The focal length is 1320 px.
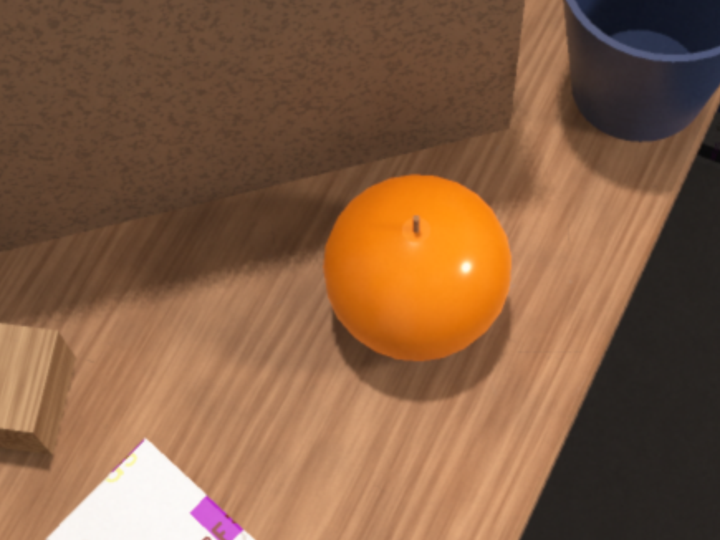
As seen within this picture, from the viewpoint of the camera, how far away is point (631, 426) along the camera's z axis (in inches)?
58.54

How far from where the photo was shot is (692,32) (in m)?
0.597

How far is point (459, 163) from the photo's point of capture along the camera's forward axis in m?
0.593

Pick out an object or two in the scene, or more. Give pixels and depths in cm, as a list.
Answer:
- cup (662,2): 59.5 cm
- block (22,388): 52.4 cm

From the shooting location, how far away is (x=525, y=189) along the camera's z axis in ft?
1.922

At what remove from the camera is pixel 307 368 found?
1.823 feet

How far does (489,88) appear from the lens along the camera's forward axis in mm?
563

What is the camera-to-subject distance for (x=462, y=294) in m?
0.503
